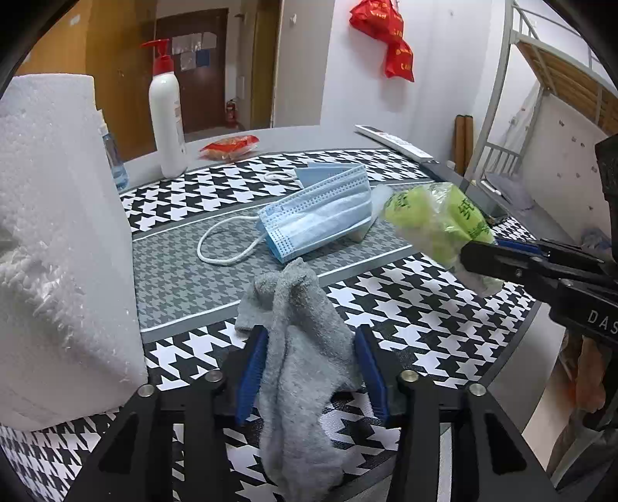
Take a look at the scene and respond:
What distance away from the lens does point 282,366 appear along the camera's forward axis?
0.341ft

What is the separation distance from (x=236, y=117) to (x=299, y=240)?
3.64 m

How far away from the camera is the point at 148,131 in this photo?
1921 mm

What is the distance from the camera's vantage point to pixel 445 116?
1.44 metres

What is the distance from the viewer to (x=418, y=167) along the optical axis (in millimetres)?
348

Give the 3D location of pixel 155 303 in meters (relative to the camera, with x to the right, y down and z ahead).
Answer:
(-0.110, 0.025, 0.140)

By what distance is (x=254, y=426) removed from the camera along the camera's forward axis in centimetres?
9.9

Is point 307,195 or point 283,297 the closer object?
point 283,297

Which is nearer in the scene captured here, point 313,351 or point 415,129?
point 313,351

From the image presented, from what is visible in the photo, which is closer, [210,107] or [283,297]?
[283,297]

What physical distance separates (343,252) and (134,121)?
2389mm

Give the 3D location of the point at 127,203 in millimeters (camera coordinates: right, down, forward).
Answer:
(-229, -81, 223)

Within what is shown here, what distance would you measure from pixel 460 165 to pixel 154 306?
7.908ft

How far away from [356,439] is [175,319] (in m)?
0.13

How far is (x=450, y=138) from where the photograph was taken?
1636mm

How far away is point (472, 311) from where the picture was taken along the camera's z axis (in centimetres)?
15.9

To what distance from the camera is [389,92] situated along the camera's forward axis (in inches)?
45.07

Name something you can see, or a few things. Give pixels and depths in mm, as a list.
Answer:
- grey sock [297, 347]: 108 mm
